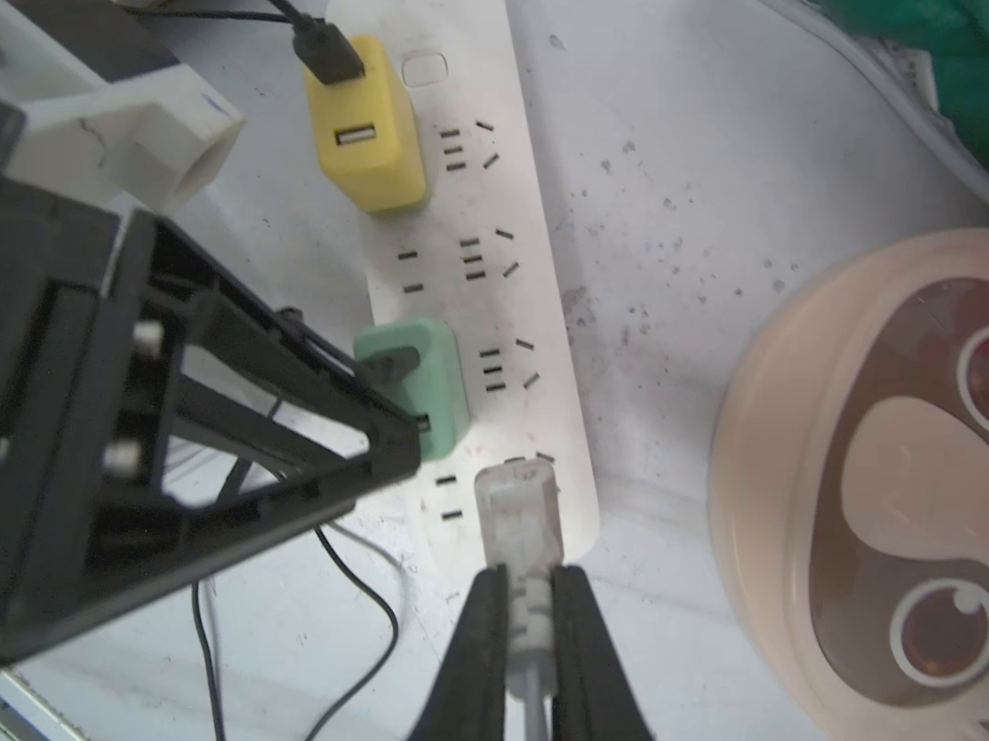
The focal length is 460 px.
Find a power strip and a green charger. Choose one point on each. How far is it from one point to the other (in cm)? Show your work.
Power strip: at (459, 259), depth ≈ 19.7 cm
Green charger: at (422, 385), depth ≈ 13.8 cm
Gap in the image plane ≈ 4.4 cm
Depth gap = 19.7 − 13.8 = 5.9 cm
Total distance = √(gap in the image plane² + depth gap²) = √(4.4² + 5.9²) = 7.4 cm
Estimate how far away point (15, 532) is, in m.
0.07
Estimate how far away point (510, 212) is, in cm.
19.9
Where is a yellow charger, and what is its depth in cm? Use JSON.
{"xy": [362, 116], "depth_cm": 15.5}
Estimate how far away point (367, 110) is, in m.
0.15
